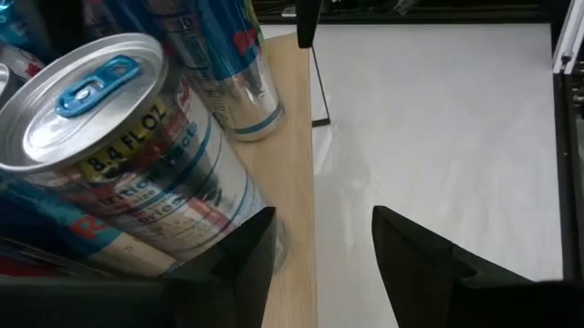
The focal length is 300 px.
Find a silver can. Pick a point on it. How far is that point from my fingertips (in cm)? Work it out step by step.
Where the fingertips would meet: pixel (322, 218), depth ≈ 11.0 cm
Silver can: pixel (112, 139), depth ≈ 7.0 cm
Ahead = object depth − fingertip depth = 7.0 − 11.0 = -4.0 cm
Right of the fingertips ≈ -5.4 cm
Down from the fingertips ≈ -2.6 cm
Distance = √(ahead² + right² + down²) = √((-4.0)² + (-5.4)² + (-2.6)²) = 7.2 cm
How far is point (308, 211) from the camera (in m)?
0.20
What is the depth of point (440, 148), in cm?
36.4
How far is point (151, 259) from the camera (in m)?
0.16
